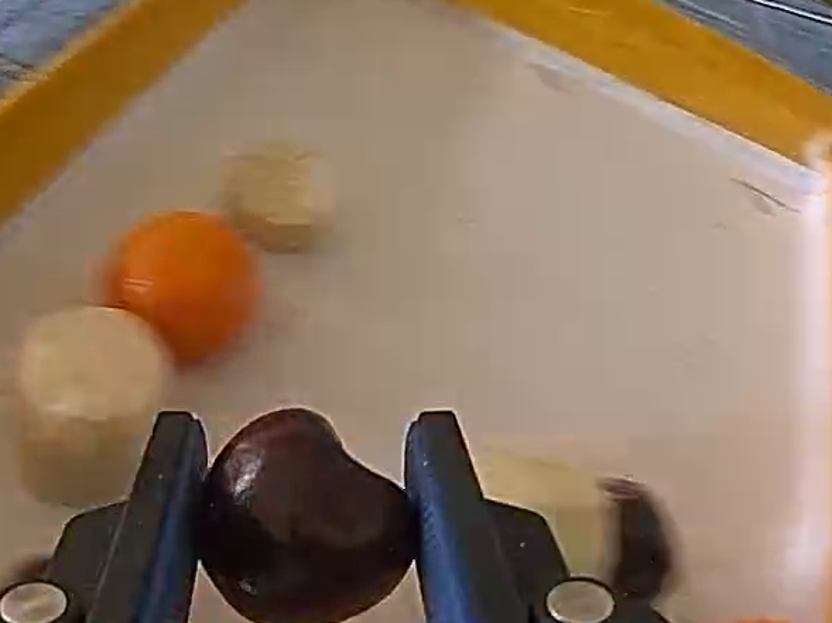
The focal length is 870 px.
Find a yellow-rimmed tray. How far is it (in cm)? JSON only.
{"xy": [612, 238], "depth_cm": 25.8}
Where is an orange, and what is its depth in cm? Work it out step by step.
Pixel: (181, 270)
Endpoints: (129, 231), (245, 326)
Span in pixels = √((245 - 129)² + (326 - 231)²) = 150 px
Real span ≈ 3.3 cm
Distance from the camera = focal length · real span / span in pixels = 870 · 3.3 / 150 = 19.1 cm
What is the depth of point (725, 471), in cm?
20.3
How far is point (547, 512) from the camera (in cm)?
14.9
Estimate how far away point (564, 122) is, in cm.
29.6
